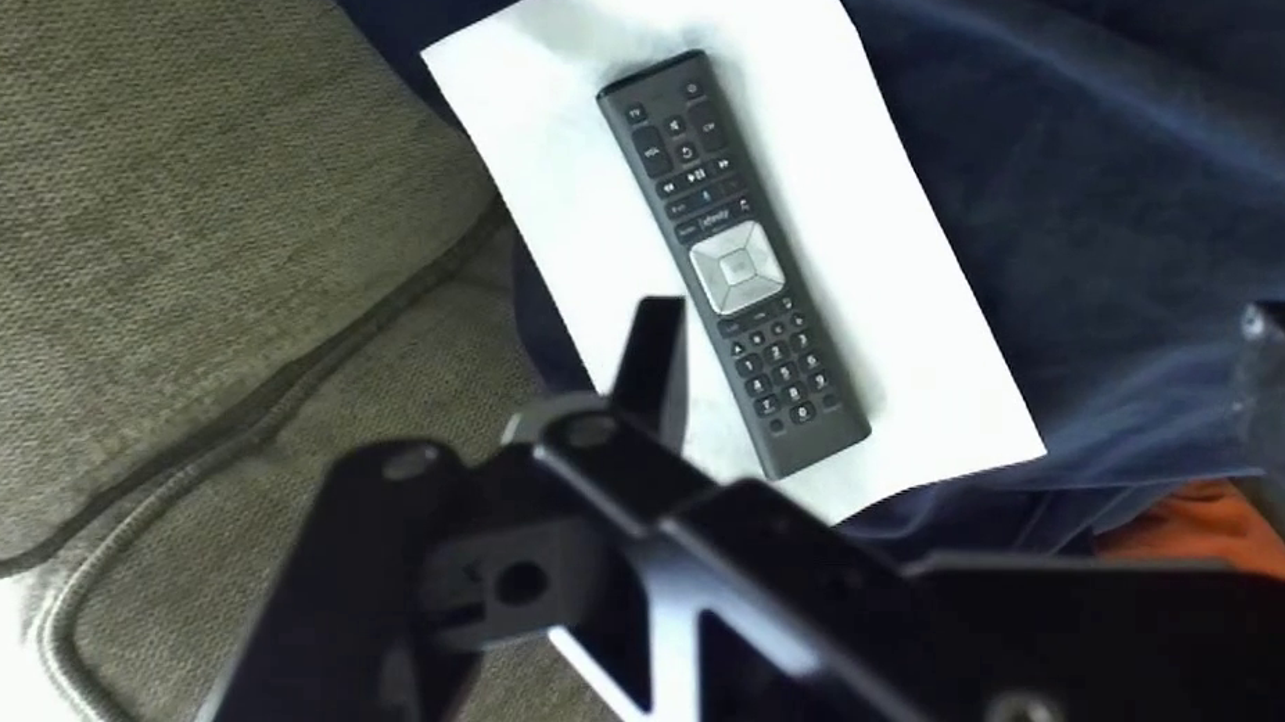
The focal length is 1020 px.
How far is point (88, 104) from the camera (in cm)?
37.2
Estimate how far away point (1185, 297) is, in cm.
44.1
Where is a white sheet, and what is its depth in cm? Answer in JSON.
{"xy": [897, 279], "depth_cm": 44.8}
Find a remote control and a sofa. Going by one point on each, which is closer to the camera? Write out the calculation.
Remote control: at (731, 265), depth ≈ 44.2 cm
Sofa: at (149, 2), depth ≈ 38.3 cm
Comparison: 38.3 < 44.2
Answer: sofa
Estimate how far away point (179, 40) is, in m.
0.394
